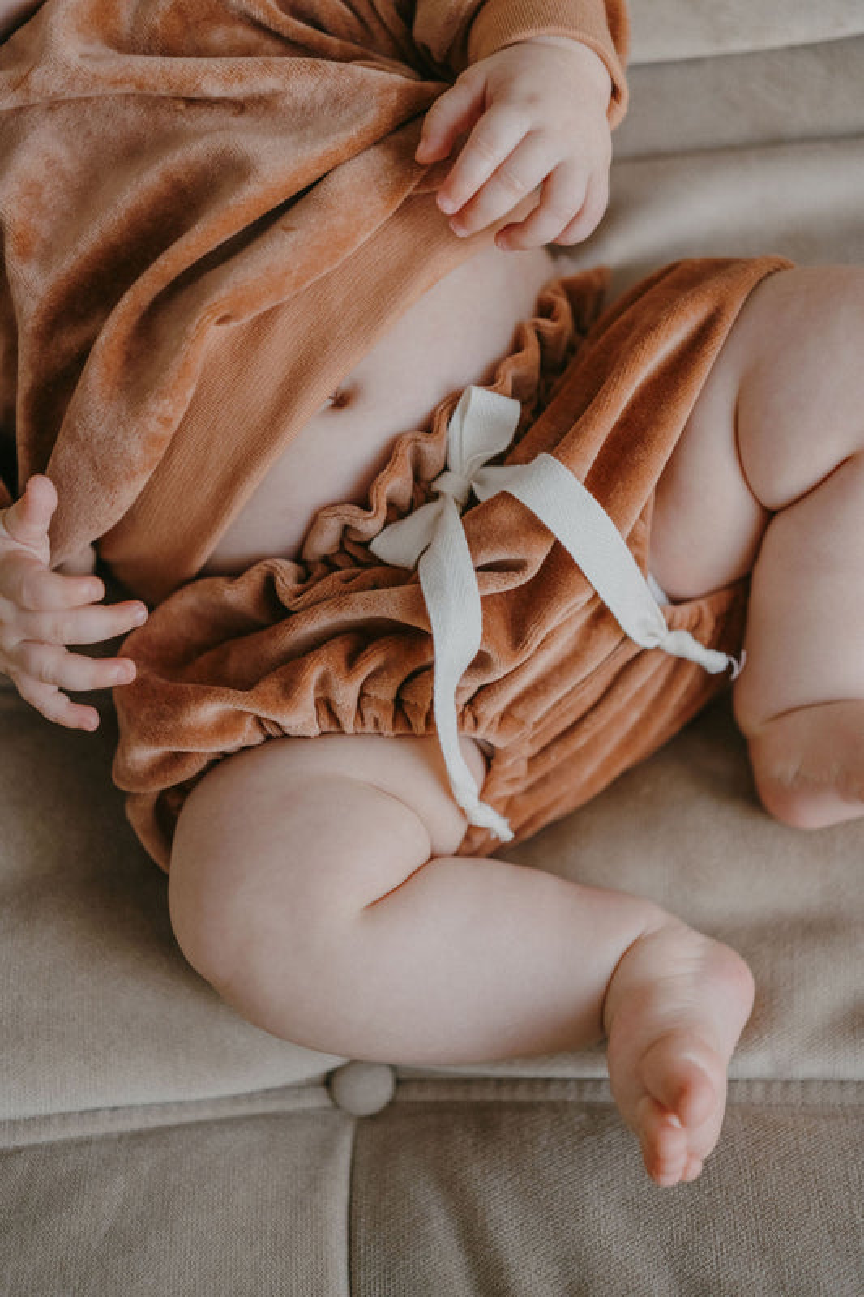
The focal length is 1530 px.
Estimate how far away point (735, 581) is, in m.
0.53
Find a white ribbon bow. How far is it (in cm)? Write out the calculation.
Location: (457, 573)
Edges: (483, 388), (509, 838)
Apparent span = sqrt((509 - 483)^2 + (838 - 388)^2) = 451 px
Physical span: about 14.4 cm
Depth = focal length * physical span / apparent span = 1530 * 14.4 / 451 = 48.9 cm
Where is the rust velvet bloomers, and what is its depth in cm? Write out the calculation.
Location: (524, 579)
Edges: (135, 827), (787, 263)
Apparent span = sqrt((787 - 135)^2 + (827 - 263)^2) = 862 px
Physical span: about 28.6 cm
Depth = focal length * physical span / apparent span = 1530 * 28.6 / 862 = 50.8 cm
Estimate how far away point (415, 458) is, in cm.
51.5
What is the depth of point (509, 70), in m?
0.47
